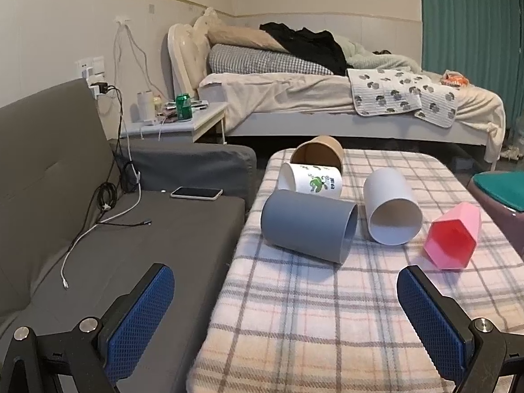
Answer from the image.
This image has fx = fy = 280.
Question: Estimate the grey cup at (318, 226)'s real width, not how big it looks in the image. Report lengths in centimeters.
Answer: 6.7 centimeters

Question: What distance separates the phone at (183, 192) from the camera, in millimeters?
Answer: 869 millimeters

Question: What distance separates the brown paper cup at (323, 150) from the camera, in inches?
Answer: 17.4 inches

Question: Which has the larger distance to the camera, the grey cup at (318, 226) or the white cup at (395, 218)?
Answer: The white cup

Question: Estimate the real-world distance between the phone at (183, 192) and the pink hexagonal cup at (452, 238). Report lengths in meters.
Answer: 0.797 meters

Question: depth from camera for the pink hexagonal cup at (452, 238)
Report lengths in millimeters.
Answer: 269 millimeters

